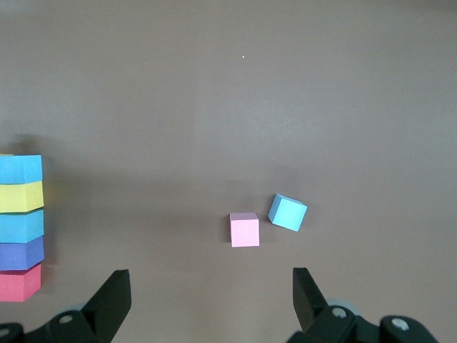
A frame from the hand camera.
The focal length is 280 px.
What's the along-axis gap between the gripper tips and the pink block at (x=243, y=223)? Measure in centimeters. 42.5 centimeters
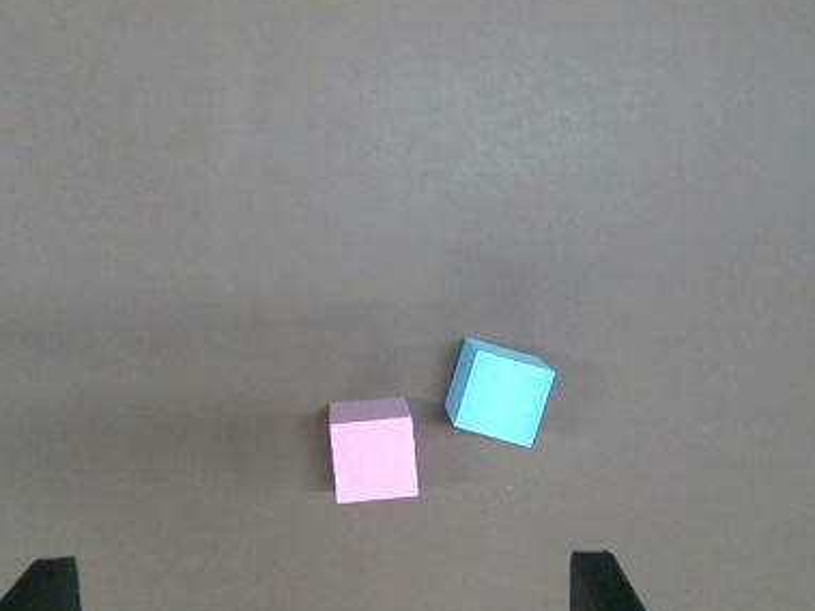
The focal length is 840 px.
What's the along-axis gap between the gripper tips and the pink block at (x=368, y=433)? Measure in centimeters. 43.1 centimeters
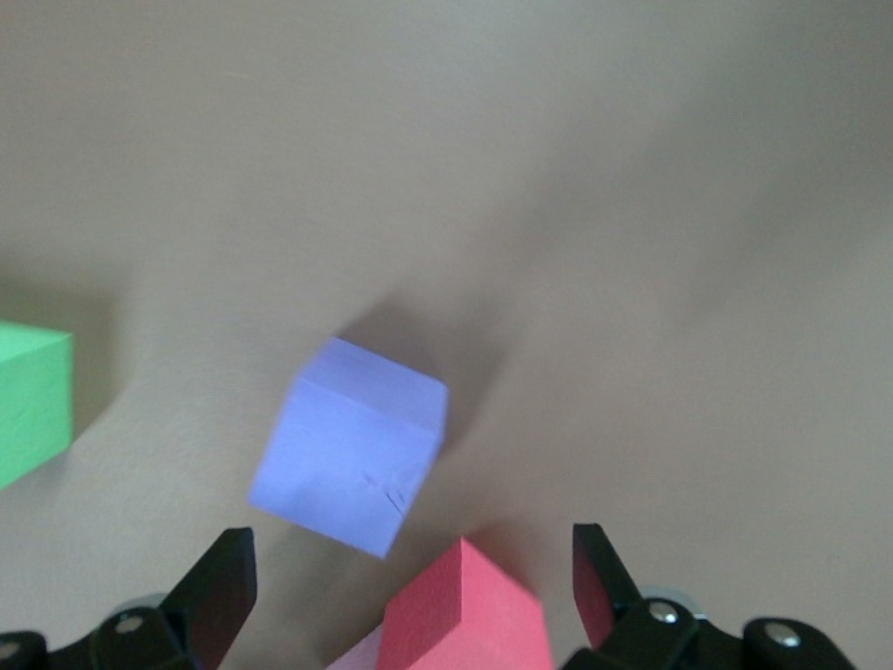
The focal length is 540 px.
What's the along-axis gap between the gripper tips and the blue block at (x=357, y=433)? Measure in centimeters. 4.6 centimeters
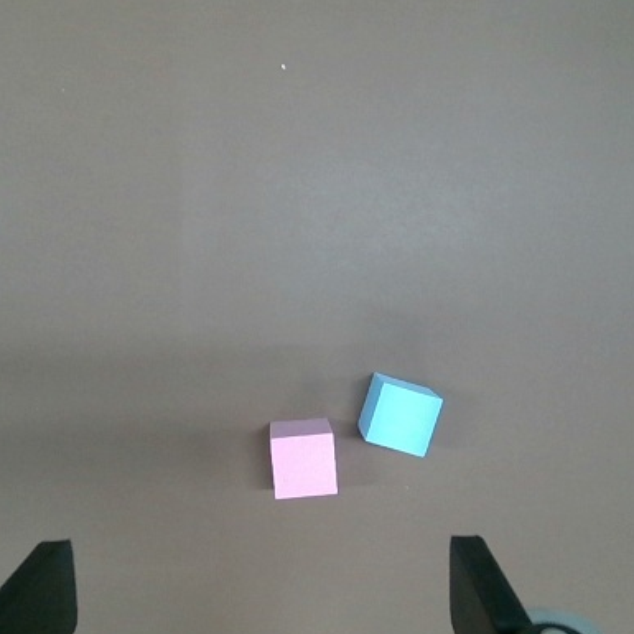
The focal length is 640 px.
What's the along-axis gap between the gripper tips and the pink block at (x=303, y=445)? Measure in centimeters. 43.1 centimeters
